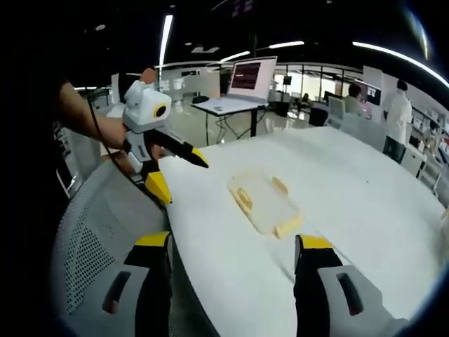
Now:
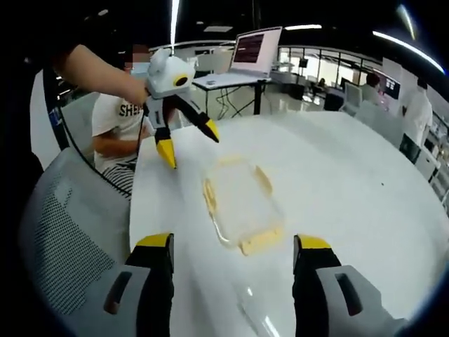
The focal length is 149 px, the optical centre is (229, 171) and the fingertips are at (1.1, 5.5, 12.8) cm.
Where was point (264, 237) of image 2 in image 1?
[289, 225]
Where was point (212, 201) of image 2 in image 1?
[248, 203]
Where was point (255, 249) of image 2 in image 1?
[284, 234]
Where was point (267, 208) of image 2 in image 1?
[286, 206]
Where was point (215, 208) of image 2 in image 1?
[251, 208]
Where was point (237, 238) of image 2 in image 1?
[269, 228]
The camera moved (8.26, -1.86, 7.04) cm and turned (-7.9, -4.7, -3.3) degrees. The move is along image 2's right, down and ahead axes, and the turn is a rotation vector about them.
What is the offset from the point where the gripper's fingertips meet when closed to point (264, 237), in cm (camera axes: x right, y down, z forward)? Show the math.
Same point in image 1: (289, 225)
Lens distortion: too large to triangulate
Depth: about 19.6 cm
Right of the camera: about 4.9 cm
Down from the camera: about 9.5 cm
Offset = (right, down, depth) - fingertips = (4.9, 9.5, 19.6) - (1.1, 5.5, 12.8) = (3.8, 4.0, 6.8) cm
Between the fingers? no
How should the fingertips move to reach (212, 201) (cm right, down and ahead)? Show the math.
Same point in image 1: (248, 203)
Lens distortion: small
Corrected for the turn = (248, 203) rotated by (7.9, 4.7, 3.3) degrees = (259, 184)
Parallax in x = 259 - 212 = 47 px
Pixels from centre = 259 - 229 = 30 px
Depth = (focal length * move right - pixels from centre * move ahead) / parallax = (149 * 8.26 - 30 * 7.04) / 47 = (1230.74 - 211.2) / 47 = 1019.54 / 47 = 21.7 cm
Right of the camera: about -2.5 cm
Down from the camera: about 4.6 cm
Offset = (right, down, depth) - fingertips = (-2.5, 4.6, 21.7) - (1.1, 5.5, 12.8) = (-3.6, -0.9, 8.9) cm
Between the fingers? no
